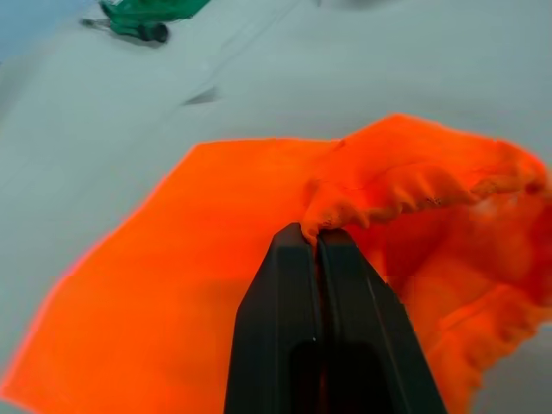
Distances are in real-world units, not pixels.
Can you measure pixel x=247, y=83 to pixel x=84, y=194? Round it.
Answer:
roughly 5 in
Quick one: pixel x=485, y=283 nearer the lens than pixel x=247, y=83? Write 1 for yes and 0 for no.
Answer:
1
Compute the depth of pixel x=129, y=41 in camera coordinates. Round it.
Answer:
roughly 14 in
How far into the scene is pixel x=84, y=194, counting from the camera? Round it.
Answer:
roughly 9 in
